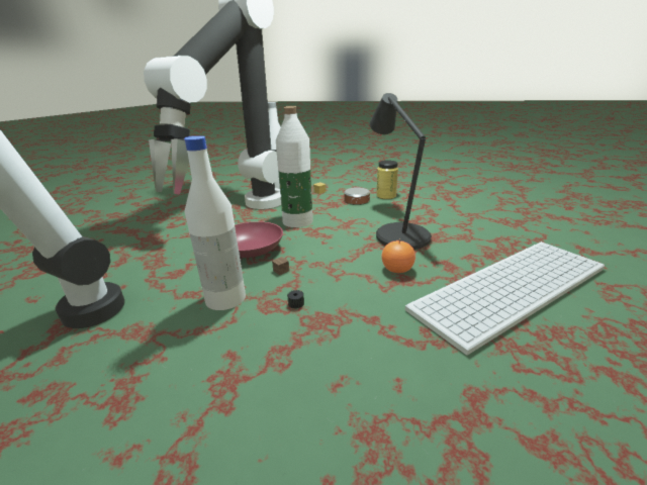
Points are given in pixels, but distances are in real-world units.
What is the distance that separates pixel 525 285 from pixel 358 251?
1.146 ft

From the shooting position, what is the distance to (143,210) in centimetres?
110.3

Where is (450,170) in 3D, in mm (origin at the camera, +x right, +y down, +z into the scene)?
(540, -308, 1436)

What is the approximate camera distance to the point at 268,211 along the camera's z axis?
1062 mm

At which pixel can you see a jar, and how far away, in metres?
(386, 180), 1.095 metres

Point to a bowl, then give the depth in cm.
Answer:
(257, 237), 87.4 cm

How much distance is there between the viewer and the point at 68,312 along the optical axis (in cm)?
57.1

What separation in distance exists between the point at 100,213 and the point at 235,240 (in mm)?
757

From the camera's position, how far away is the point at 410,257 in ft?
2.246

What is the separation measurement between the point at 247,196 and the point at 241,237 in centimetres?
26.5

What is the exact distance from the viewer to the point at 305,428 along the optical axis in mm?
408

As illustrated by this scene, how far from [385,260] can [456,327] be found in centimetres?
20.7

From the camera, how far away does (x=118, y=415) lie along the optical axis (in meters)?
0.432

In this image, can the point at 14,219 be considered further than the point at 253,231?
No

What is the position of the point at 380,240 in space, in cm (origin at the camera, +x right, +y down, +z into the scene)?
(14.1, -0.4, 83.5)

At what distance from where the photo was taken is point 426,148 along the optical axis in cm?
186.1

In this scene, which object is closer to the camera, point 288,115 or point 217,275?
point 217,275

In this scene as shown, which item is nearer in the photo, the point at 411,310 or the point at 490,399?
the point at 490,399

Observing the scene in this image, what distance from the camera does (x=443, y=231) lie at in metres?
0.893

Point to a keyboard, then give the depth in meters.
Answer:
(501, 295), 0.608 meters

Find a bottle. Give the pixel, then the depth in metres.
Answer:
(212, 232), 0.553 metres
